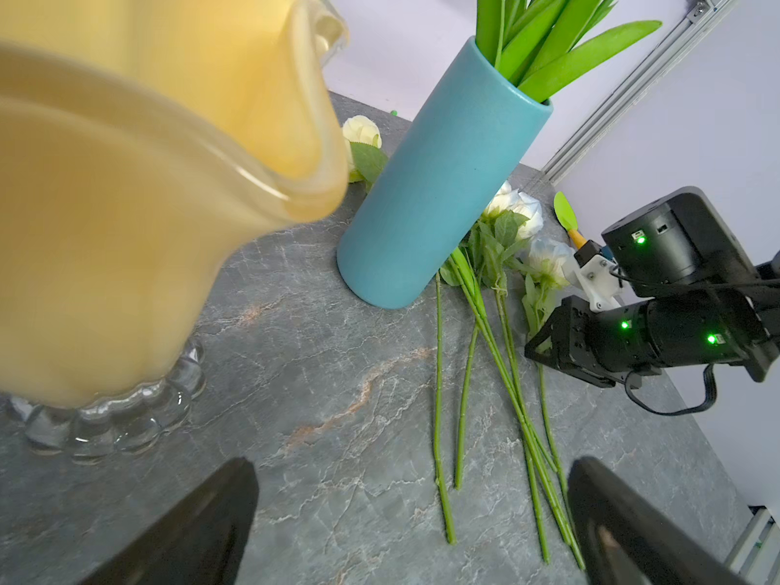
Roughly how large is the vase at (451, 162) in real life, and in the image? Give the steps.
True size ≈ 20.6 cm
Endpoints: (361, 298), (506, 80)
Size in pixels = √((506 − 361)² + (298 − 80)²) = 262 px
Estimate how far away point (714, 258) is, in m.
0.218
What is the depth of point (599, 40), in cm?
19.8
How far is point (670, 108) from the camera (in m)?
0.642
